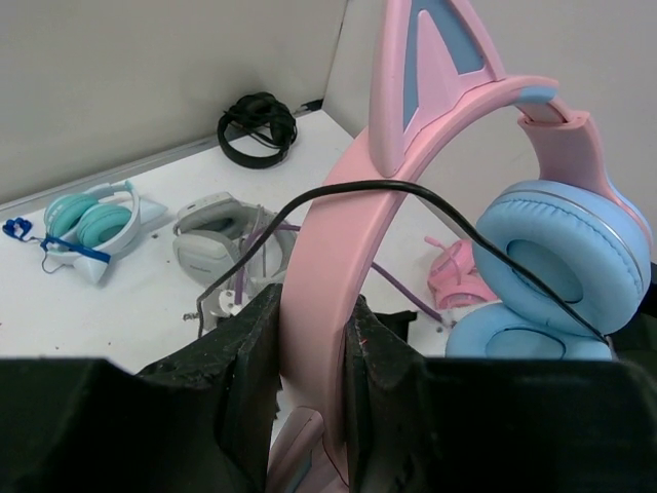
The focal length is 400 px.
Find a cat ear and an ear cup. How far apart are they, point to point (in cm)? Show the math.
Cat ear: at (436, 53), depth ≈ 10.3 cm
Ear cup: at (101, 223), depth ≈ 61.4 cm
Gap across the image ≈ 37.7 cm
Depth gap = 61.4 - 10.3 = 51.1 cm
Straight-line distance = √(gap across the image² + depth gap²) = √(37.7² + 51.1²) = 63.5 cm
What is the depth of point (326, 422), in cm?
11.5
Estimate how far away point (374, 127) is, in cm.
10.2
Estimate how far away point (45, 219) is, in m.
0.61
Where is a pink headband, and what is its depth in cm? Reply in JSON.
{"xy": [345, 226], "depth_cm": 10.7}
